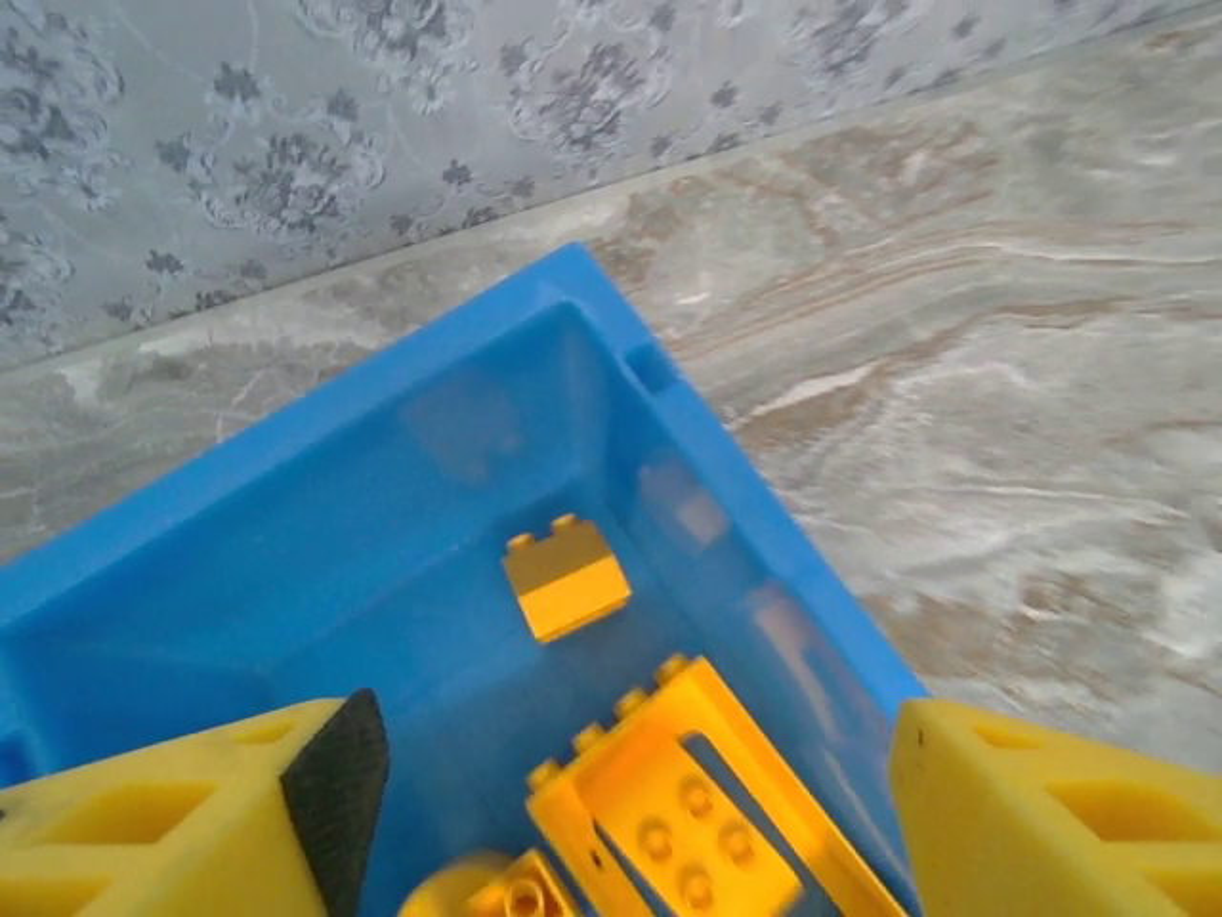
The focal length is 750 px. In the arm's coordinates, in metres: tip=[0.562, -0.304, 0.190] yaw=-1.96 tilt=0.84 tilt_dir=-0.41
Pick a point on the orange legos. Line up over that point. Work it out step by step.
Orange legos: at (695, 822)
Where the gripper would land: (620, 759)
Error right in the picture ≈ 0.022 m
Error up in the picture ≈ -0.016 m
Picture right, in the arm's axes = (cos(yaw), sin(yaw)) = (cos(-1.96), sin(-1.96)) = (-0.379, -0.925)
Picture up, in the arm's axes = (-sin(yaw), cos(yaw)) = (0.925, -0.379)
Move = error right × picture right + error up × picture up = 0.022 × (-0.379, -0.925) + (-0.016) × (0.925, -0.379) = (-0.023, -0.014) m
New position = tip + move = (0.562, -0.304) + (-0.023, -0.014) = (0.539, -0.318) m
Distance to move = √((-0.023)² + (-0.014)²) = 0.027 m
Already lined up (within 0.02 m)? 0.027 ≥ 0.02, so no
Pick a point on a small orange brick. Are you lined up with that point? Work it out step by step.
Small orange brick: at (566, 579)
Where the gripper would land: (620, 759)
Error right in the picture ≈ -0.016 m
Error up in the picture ≈ 0.051 m
Picture right, in the arm's axes = (cos(yaw), sin(yaw)) = (cos(-1.96), sin(-1.96)) = (-0.379, -0.925)
Picture up, in the arm's axes = (-sin(yaw), cos(yaw)) = (0.925, -0.379)
Move = error right × picture right + error up × picture up = -0.016 × (-0.379, -0.925) + 0.051 × (0.925, -0.379) = (0.053, -0.005) m
New position = tip + move = (0.562, -0.304) + (0.053, -0.005) = (0.615, -0.309) m
Distance to move = √(0.053² + (-0.005)²) = 0.053 m
Lined up (within 0.02 m)? 0.053 ≥ 0.02, so no
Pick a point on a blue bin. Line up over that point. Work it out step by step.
Blue bin: at (287, 497)
Where the gripper would land: (620, 759)
Error right in the picture ≈ -0.074 m
Error up in the picture ≈ 0.052 m
Picture right, in the arm's axes = (cos(yaw), sin(yaw)) = (cos(-1.96), sin(-1.96)) = (-0.379, -0.925)
Picture up, in the arm's axes = (-sin(yaw), cos(yaw)) = (0.925, -0.379)
Move = error right × picture right + error up × picture up = -0.074 × (-0.379, -0.925) + 0.052 × (0.925, -0.379) = (0.076, 0.049) m
New position = tip + move = (0.562, -0.304) + (0.076, 0.049) = (0.638, -0.255) m
Distance to move = √(0.076² + 0.049²) = 0.090 m
Already lined up (within 0.02 m)? 0.090 ≥ 0.02, so no
